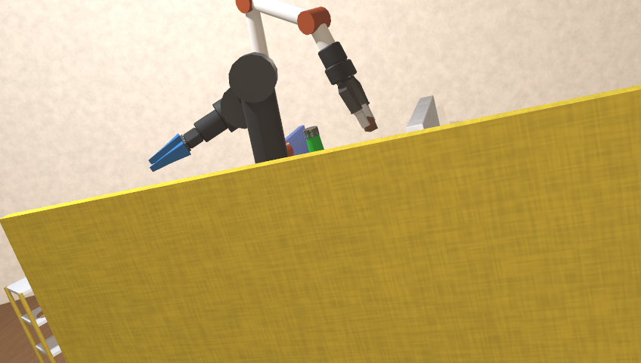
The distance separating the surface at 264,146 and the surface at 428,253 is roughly 0.7 m.
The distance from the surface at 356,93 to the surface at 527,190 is 0.8 m.
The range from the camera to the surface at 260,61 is 1.2 m.
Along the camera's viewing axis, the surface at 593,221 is 0.6 m out.
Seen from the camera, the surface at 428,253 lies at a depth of 0.7 m.
